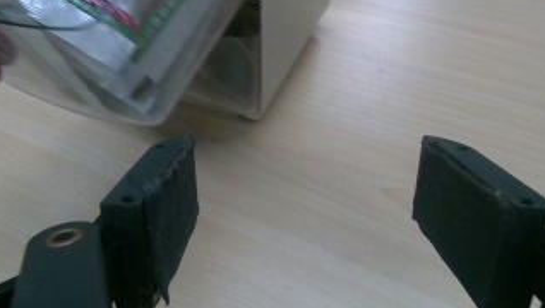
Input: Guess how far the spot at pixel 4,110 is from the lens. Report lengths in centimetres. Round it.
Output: about 27 cm
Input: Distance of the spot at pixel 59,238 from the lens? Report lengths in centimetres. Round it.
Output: about 6 cm
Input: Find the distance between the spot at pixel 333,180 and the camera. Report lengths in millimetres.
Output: about 236 mm
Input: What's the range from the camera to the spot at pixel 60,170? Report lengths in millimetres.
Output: about 237 mm
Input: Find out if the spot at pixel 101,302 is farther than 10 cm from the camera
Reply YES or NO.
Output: NO
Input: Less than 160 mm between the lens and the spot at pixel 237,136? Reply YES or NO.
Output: NO
